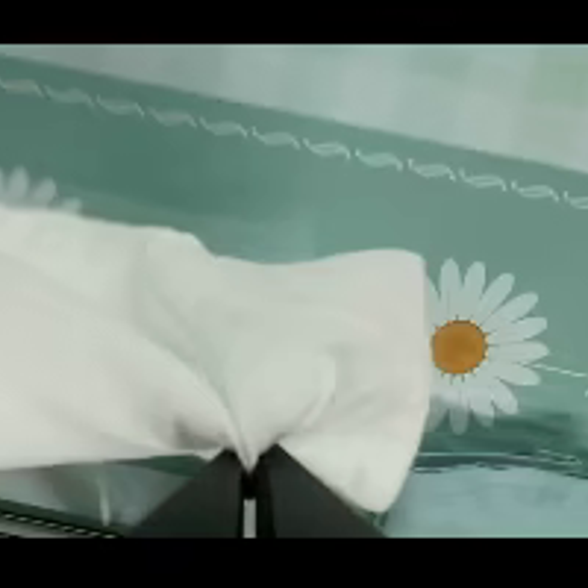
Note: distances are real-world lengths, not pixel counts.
I'm wondering how far the spot at (451, 166) is from the spot at (474, 177). A rough figure will do. Say it as you would aloud.
Answer: two centimetres
Find the distance between the spot at (401, 92) and the camera. A rough figure will do. Say it as you would aloud.
Answer: forty-six centimetres
I need to know which of the spot at (233, 483) and the spot at (357, 72) is farther from the camera.
Answer: the spot at (357, 72)
So how far away from us is the spot at (24, 72) in this picture? A rough figure will do. Say it as you would aloud.
Answer: forty-five centimetres
How far does the spot at (460, 277) sit from the spot at (401, 92)? A rough figure will do. Say it as you would aloud.
Answer: thirteen centimetres
